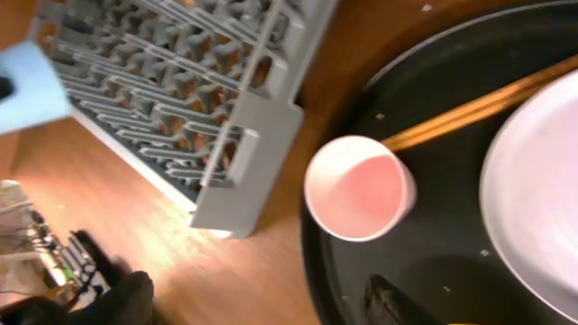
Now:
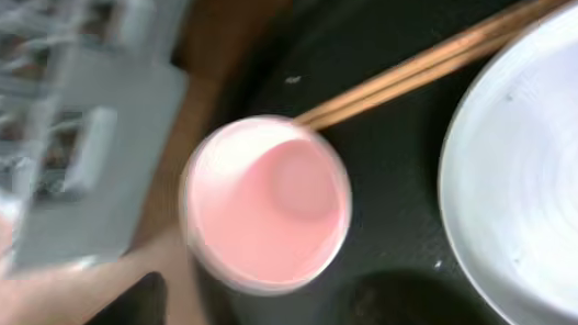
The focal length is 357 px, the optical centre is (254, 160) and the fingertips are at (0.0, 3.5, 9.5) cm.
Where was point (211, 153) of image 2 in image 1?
[324, 156]
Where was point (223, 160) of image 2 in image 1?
[331, 163]
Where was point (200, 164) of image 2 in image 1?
[316, 164]
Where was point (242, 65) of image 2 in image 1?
[345, 105]
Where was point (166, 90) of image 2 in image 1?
[289, 121]
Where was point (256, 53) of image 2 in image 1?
[354, 97]
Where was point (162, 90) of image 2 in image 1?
[287, 121]
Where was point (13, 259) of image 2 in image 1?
[194, 218]
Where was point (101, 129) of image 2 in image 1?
[250, 142]
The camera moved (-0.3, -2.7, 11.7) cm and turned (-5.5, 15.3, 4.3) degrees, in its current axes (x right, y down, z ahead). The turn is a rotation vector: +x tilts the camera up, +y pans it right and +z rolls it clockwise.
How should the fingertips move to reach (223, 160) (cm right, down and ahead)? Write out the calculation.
Match in image 1: (331, 163)
Lens distortion: small
With the camera's turn undone = (331, 163) rotated by (5.5, -15.3, -4.3) degrees = (233, 127)
Shift in y = 127 - 160 = -33 px
Pixels from centre = 127 - 160 = -33 px
Depth = (focal length · move down - pixels from centre · move ahead) / shift = (357 · (-2.7) - (-33) · 11.7) / (-33) = (-963.9 - (-386.1)) / (-33) = -577.8 / (-33) = 17.5 cm
Right of the camera = (x - centre x) · depth / focal length = (223 - 254) · 17.5 / 357 = -1.5 cm
Down from the camera = (y - centre y) · depth / focal length = (160 - 160) · 17.5 / 357 = 0.0 cm
From the fingertips = (right, down, depth) - fingertips = (-1.5, 0.0, 17.5) - (0.0, 3.5, 9.5) = (-1.5, -3.5, 8.0) cm
Would closing now pinch that exact spot? no
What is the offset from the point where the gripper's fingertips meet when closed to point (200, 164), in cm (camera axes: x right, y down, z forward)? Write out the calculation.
Match in image 1: (316, 164)
Lens distortion: small
With the camera's turn undone = (316, 164) rotated by (5.5, -15.3, -4.3) degrees = (219, 129)
Shift in y = 129 - 164 = -35 px
Pixels from centre = 129 - 160 = -31 px
Depth = (focal length · move down - pixels from centre · move ahead) / shift = (357 · (-2.7) - (-31) · 11.7) / (-35) = (-963.9 - (-362.7)) / (-35) = -601.2 / (-35) = 17.2 cm
Right of the camera = (x - centre x) · depth / focal length = (200 - 254) · 17.2 / 357 = -2.6 cm
Down from the camera = (y - centre y) · depth / focal length = (164 - 160) · 17.2 / 357 = 0.2 cm
From the fingertips = (right, down, depth) - fingertips = (-2.6, 0.2, 17.2) - (0.0, 3.5, 9.5) = (-2.6, -3.3, 7.7) cm
Would closing now pinch that exact spot? no
